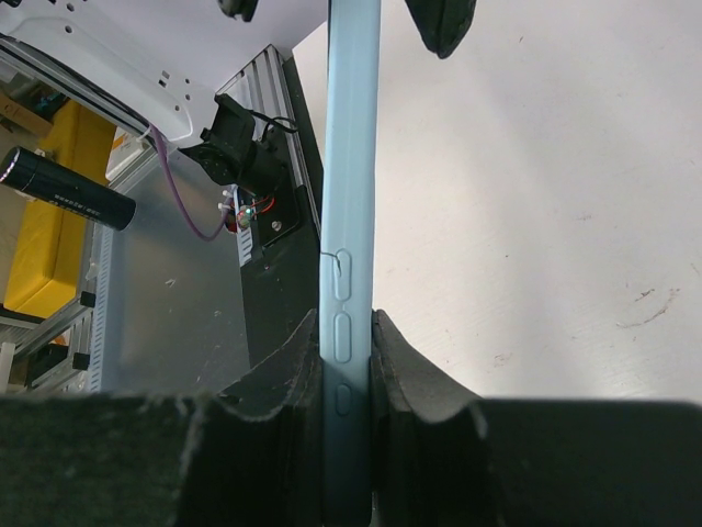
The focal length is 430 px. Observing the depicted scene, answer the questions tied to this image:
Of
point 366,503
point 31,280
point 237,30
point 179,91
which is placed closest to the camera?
point 366,503

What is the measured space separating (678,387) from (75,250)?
100.52 inches

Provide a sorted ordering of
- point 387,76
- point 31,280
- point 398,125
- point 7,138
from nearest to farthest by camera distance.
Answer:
point 398,125 → point 387,76 → point 31,280 → point 7,138

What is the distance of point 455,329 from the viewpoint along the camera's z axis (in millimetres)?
384

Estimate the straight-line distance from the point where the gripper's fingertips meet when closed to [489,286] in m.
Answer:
0.26

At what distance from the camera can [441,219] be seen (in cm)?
43.4

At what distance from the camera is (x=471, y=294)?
1.270ft

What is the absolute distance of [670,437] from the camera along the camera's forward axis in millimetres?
32

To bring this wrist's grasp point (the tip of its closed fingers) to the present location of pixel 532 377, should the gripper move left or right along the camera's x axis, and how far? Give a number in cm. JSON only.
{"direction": "right", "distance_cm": 14.3}

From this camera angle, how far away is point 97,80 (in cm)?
40.7

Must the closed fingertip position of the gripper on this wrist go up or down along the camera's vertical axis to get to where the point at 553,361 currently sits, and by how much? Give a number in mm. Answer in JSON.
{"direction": "down", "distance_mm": 56}

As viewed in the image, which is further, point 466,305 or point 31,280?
point 31,280

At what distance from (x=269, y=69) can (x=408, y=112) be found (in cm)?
34.2

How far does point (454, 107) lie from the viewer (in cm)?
47.5

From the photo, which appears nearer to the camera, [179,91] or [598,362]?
[598,362]

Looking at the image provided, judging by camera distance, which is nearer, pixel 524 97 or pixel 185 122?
pixel 524 97

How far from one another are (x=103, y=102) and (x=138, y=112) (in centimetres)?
36.9

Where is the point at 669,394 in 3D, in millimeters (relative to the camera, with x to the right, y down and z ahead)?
(213, 86, 284)

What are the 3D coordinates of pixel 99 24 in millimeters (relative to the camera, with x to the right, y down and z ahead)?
(-239, -228, 398)

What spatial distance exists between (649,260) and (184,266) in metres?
0.60

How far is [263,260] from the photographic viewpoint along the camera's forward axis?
563 millimetres

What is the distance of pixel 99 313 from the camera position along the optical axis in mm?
766

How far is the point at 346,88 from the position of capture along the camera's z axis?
0.10m

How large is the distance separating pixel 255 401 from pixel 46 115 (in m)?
3.71

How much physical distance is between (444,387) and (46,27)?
457 mm

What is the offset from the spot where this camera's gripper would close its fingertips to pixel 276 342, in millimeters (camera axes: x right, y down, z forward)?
(-87, 71, 351)

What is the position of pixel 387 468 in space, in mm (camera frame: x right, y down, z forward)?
(6, 35, 73)
